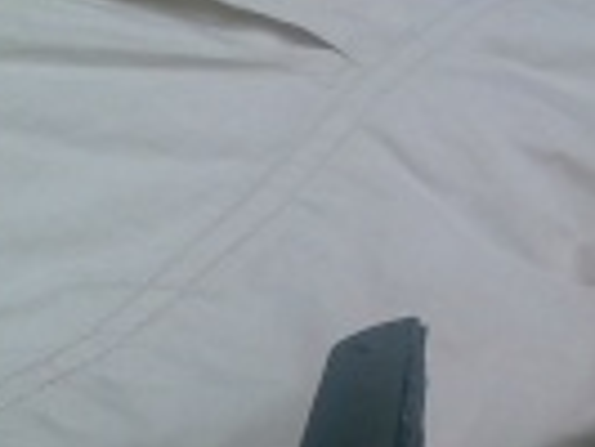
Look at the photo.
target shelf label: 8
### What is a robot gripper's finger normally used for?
gripping and holding objects

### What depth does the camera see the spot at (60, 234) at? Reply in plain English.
Estimated at 0.185 meters.

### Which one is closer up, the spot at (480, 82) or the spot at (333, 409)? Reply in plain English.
Going with the spot at (333, 409).

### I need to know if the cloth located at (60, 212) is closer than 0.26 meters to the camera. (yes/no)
yes

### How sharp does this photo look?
The photo is blurry and low in detail.

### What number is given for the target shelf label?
The target shelf label is 8.

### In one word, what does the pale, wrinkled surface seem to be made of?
fabric

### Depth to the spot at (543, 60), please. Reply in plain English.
The spot at (543, 60) sits about 0.224 meters away.

